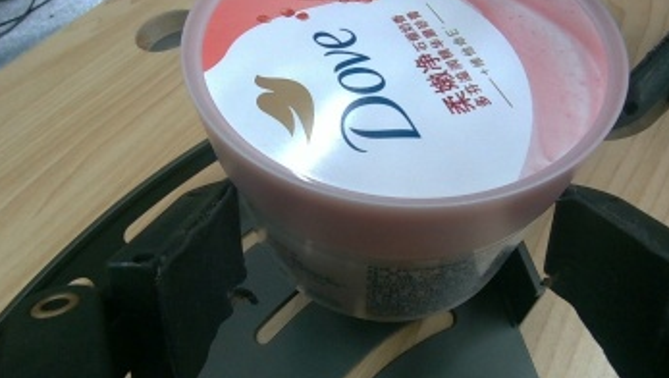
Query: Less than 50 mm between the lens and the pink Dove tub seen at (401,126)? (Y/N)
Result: N
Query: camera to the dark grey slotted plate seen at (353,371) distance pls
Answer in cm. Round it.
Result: Around 16 cm.
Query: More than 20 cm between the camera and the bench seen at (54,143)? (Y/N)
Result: Y
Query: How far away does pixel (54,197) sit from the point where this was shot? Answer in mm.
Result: Approximately 236 mm.
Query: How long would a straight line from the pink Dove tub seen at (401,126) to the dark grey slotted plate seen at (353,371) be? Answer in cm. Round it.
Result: Estimated: 12 cm.
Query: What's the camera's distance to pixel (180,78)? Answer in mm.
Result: That's 279 mm.
